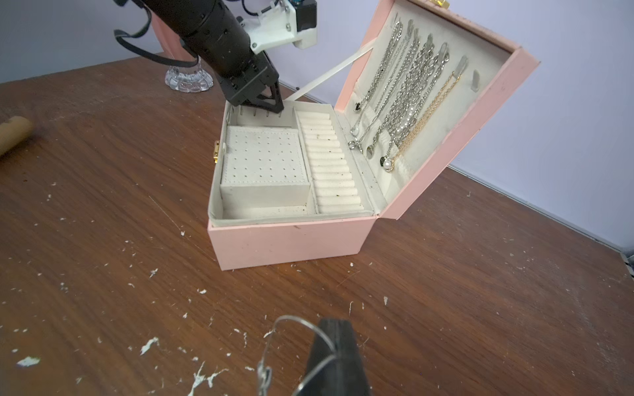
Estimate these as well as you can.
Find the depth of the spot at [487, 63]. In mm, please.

186 millimeters.

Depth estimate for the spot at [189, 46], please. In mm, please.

233 millimeters.

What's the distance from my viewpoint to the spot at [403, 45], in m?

0.289 meters.

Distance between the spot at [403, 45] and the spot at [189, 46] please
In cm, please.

25.4 centimeters.

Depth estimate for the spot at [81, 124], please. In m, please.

0.374 meters.

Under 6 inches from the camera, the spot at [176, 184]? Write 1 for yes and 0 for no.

0

